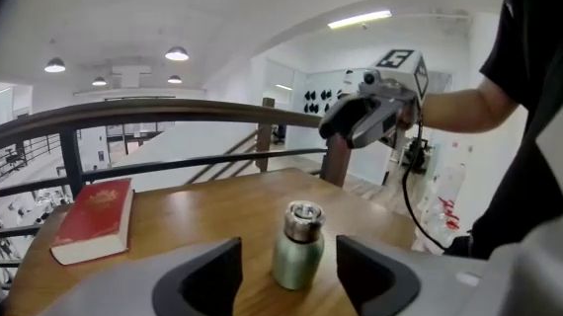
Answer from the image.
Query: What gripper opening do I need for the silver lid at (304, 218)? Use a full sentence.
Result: Side to side, the width of the silver lid at (304, 218) is about 47 millimeters.
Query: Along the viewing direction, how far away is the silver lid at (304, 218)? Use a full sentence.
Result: The z-distance from the camera to the silver lid at (304, 218) is 166 millimeters.
